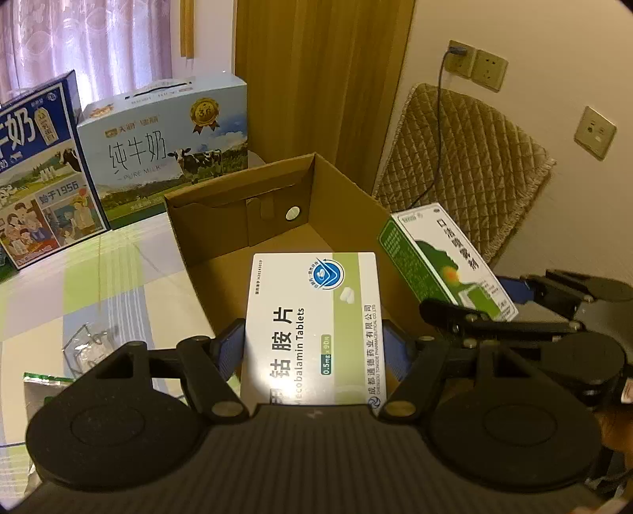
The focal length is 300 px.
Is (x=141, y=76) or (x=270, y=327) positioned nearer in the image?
(x=270, y=327)

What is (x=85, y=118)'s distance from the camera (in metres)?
0.30

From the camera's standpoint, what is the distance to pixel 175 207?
0.31 meters

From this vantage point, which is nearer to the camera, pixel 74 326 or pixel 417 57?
pixel 74 326

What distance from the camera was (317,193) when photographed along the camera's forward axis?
0.41 meters

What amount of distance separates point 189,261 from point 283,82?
44.1cm

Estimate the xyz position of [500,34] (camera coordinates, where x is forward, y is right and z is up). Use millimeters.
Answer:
(428, 424, 500)

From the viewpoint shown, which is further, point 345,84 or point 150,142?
point 345,84

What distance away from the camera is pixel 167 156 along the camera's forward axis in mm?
405

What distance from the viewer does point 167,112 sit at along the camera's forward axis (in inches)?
14.05

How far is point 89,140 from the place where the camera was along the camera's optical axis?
308mm

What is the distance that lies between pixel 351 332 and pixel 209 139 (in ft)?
1.36

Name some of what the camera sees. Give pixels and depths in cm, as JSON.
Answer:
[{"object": "open brown cardboard box", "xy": [237, 222], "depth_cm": 39.2}, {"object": "checked tablecloth", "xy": [119, 277], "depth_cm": 36.6}]

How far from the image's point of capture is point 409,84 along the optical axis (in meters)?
0.71

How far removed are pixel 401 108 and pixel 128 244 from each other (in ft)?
2.56

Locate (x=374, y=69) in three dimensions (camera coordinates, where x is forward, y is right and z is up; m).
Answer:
(0.665, 0.157, 0.489)

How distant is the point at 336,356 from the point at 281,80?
0.62 meters

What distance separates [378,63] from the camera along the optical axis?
0.66m
